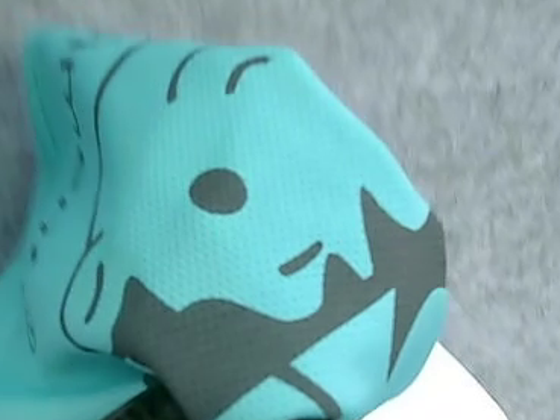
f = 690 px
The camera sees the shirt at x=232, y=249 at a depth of 5 inches.
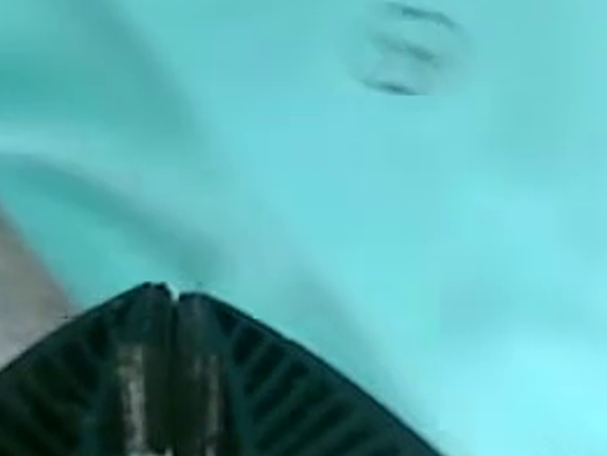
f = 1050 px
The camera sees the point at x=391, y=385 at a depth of 8 inches.
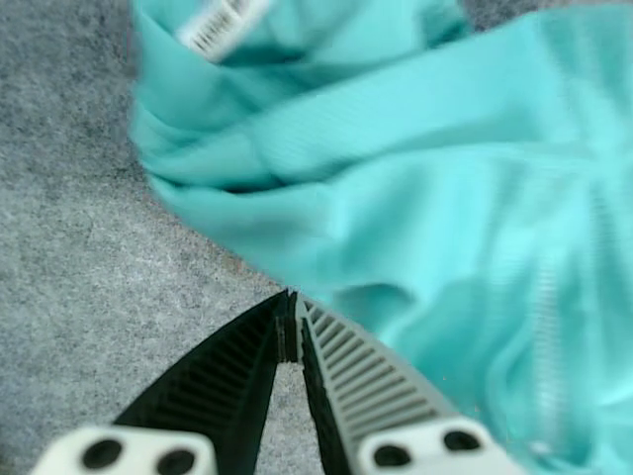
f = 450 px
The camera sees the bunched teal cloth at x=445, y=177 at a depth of 5 inches.
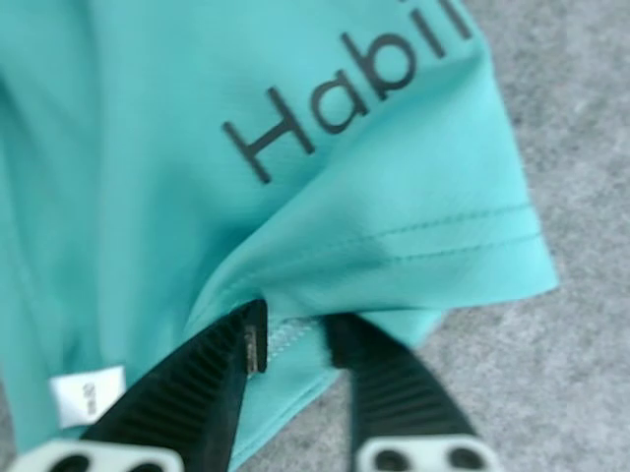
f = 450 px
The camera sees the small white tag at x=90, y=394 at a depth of 5 inches.
